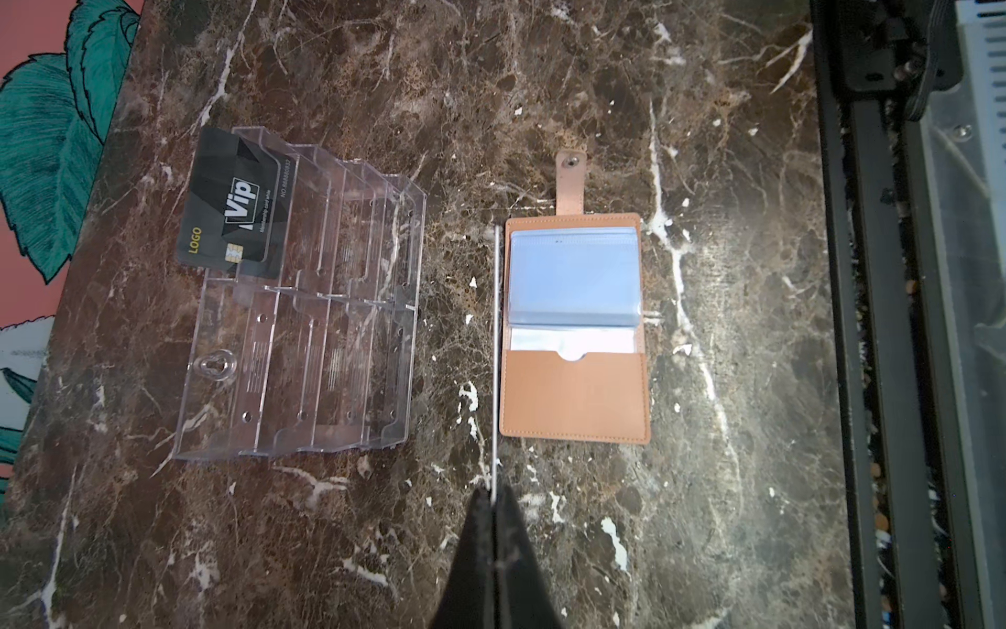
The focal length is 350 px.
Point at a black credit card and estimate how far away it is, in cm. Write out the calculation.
Location: (242, 177)
Edges: (226, 270), (248, 140)
Size in the image = sqrt((248 - 226)^2 + (270 - 140)^2) = 132 px
Real size ≈ 8.6 cm
Depth = focal length * real size / size in the image = 350 * 8.6 / 132 = 22.8 cm
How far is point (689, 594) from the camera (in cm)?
22.8
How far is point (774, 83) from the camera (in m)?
0.275
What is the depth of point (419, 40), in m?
0.346
